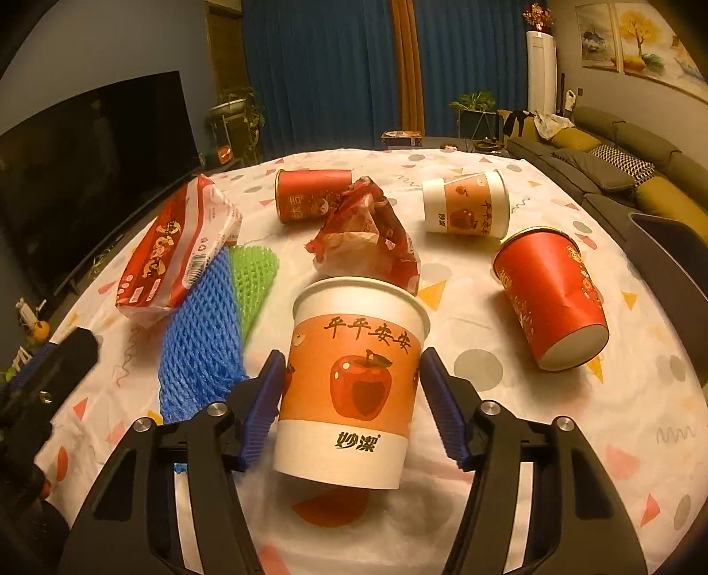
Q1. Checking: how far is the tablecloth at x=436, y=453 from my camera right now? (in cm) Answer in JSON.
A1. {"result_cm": 11.2}

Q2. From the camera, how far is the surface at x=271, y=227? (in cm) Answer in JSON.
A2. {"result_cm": 30.2}

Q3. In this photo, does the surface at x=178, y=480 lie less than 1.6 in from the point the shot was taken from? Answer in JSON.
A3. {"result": false}

